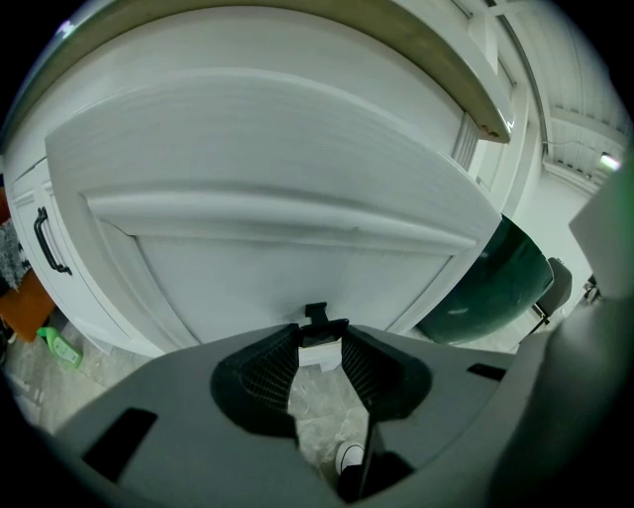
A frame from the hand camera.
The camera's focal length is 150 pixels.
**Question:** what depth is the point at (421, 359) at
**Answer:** roughly 47 mm

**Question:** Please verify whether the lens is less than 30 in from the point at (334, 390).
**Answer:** yes

